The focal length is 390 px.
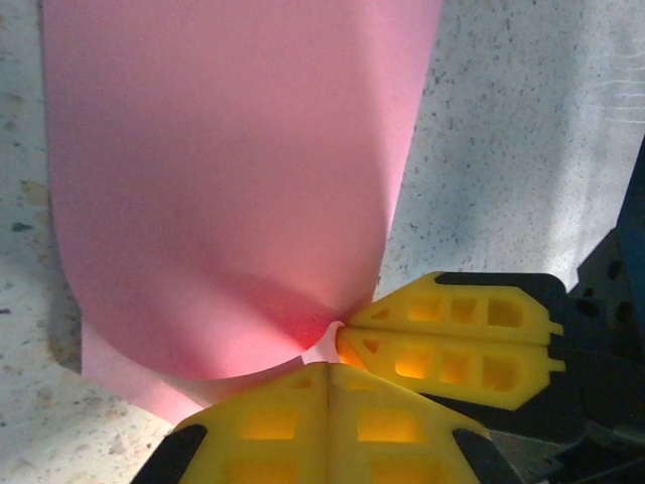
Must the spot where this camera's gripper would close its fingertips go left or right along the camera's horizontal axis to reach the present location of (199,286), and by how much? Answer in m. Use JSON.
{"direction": "left", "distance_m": 0.030}

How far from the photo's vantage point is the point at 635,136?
46.7 cm

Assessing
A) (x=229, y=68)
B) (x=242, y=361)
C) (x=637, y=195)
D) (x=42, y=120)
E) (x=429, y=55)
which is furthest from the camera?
(x=637, y=195)

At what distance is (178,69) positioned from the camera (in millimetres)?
77

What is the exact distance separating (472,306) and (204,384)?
8.3cm

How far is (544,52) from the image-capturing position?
205 millimetres

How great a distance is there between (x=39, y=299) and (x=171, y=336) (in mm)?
28

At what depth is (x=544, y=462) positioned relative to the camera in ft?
0.34

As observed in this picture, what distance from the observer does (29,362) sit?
7.2cm

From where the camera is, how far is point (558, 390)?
0.320 feet

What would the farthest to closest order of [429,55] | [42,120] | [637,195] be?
[637,195], [429,55], [42,120]

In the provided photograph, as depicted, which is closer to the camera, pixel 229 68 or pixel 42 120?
pixel 42 120

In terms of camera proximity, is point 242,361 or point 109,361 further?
point 242,361

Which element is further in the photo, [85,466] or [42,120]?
[85,466]

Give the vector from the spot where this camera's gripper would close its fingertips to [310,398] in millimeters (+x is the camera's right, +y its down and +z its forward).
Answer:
(-3, -5, -21)

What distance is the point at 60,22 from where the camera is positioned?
6.2cm

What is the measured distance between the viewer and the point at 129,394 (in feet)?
0.29

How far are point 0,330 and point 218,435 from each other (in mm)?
42

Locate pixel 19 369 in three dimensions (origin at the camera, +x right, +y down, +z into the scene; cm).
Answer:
(-5.5, 2.3, 7.1)

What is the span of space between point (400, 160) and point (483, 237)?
0.318 ft

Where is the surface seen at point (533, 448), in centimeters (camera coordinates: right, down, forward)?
(5.1, 5.0, 9.3)

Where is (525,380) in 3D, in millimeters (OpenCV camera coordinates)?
(53, 36, 101)

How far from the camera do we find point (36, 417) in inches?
2.95

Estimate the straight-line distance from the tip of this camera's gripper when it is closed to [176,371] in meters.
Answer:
0.04

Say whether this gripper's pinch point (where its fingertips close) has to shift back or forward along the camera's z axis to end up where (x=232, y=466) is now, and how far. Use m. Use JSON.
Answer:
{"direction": "back", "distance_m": 0.034}

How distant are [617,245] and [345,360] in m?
0.10

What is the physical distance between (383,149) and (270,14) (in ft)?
0.18
